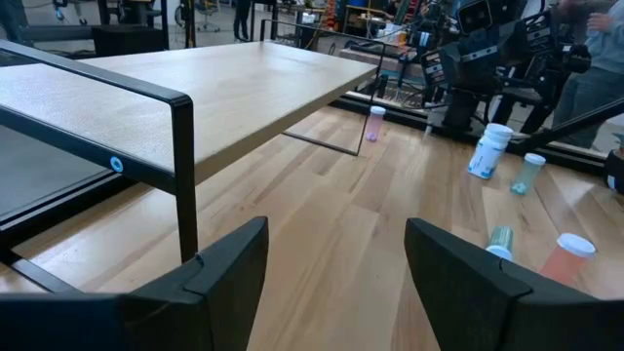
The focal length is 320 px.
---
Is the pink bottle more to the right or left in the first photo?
right
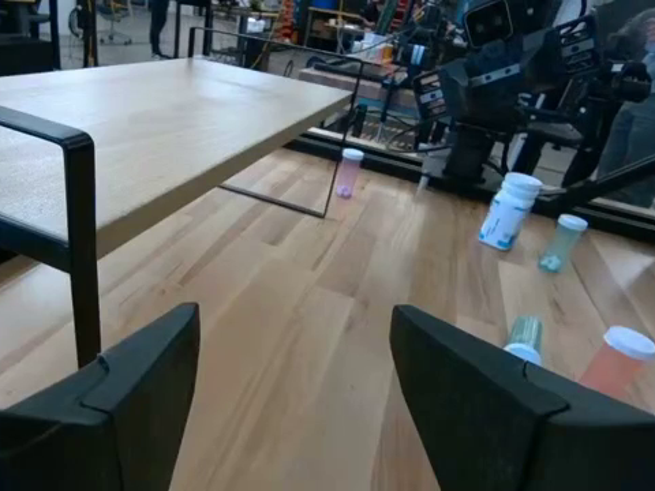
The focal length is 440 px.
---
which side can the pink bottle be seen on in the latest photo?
right
